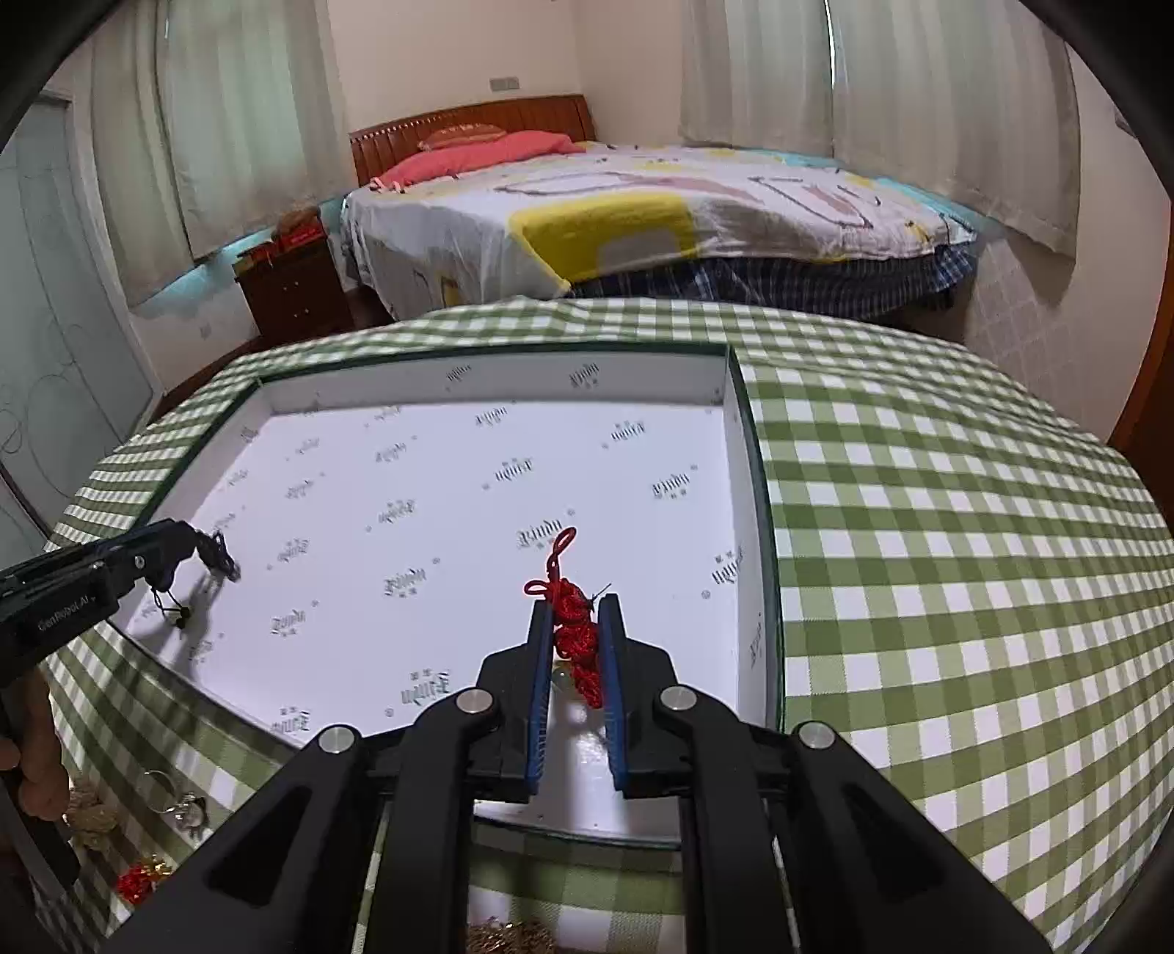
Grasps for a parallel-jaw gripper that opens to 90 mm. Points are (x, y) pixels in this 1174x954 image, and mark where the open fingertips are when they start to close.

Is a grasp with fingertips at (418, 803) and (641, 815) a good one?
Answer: No

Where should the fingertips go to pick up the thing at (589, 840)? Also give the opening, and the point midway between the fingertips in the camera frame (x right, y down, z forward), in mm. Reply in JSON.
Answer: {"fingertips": [[572, 878], [587, 795]], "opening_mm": 26, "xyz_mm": [2, 91, 97]}

